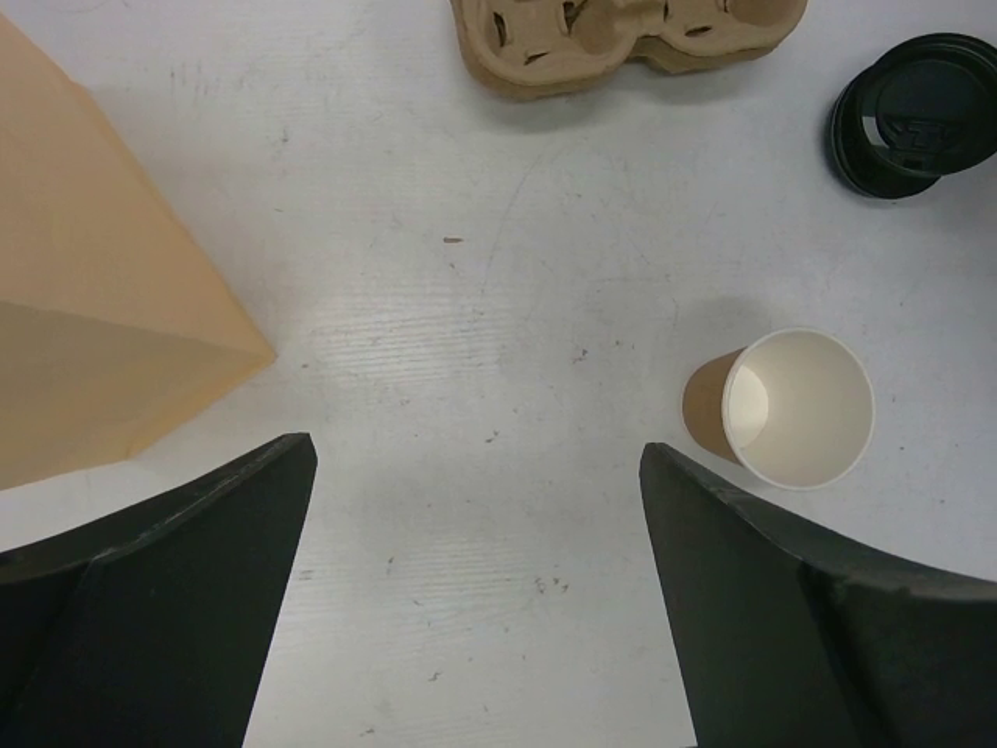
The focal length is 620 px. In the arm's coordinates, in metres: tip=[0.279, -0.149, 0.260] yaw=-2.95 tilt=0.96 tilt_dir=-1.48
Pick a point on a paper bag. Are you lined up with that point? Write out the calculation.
Paper bag: pixel (126, 334)
Where the gripper would land if it went straight down: (440, 434)
Error right in the image ≈ -0.112 m
Error up in the image ≈ 0.036 m
Image right, in the arm's axes = (cos(yaw), sin(yaw)) = (cos(-2.95), sin(-2.95)) = (-0.982, -0.190)
Image up, in the arm's axes = (-sin(yaw), cos(yaw)) = (0.190, -0.982)
Move = error right × image right + error up × image up = -0.112 × (-0.982, -0.190) + 0.036 × (0.190, -0.982) = (0.117, -0.014) m
Target = tip + move = (0.279, -0.149) + (0.117, -0.014) = (0.396, -0.163) m
Length of the move = √(0.117² + (-0.014)²) = 0.118 m
Lined up (within 0.02 m)? 0.118 ≥ 0.02, so no
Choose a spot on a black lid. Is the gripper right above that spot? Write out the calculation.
Black lid: pixel (915, 120)
Where the gripper would land if it went straight down: (440, 434)
Error right in the image ≈ 0.306 m
Error up in the image ≈ 0.208 m
Image right, in the arm's axes = (cos(yaw), sin(yaw)) = (cos(-2.95), sin(-2.95)) = (-0.982, -0.190)
Image up, in the arm's axes = (-sin(yaw), cos(yaw)) = (0.190, -0.982)
Move = error right × image right + error up × image up = 0.306 × (-0.982, -0.190) + 0.208 × (0.190, -0.982) = (-0.261, -0.262) m
Target = tip + move = (0.279, -0.149) + (-0.261, -0.262) = (0.018, -0.411) m
Length of the move = √((-0.261)² + (-0.262)²) = 0.370 m
Lined up (within 0.02 m)? 0.370 ≥ 0.02, so no
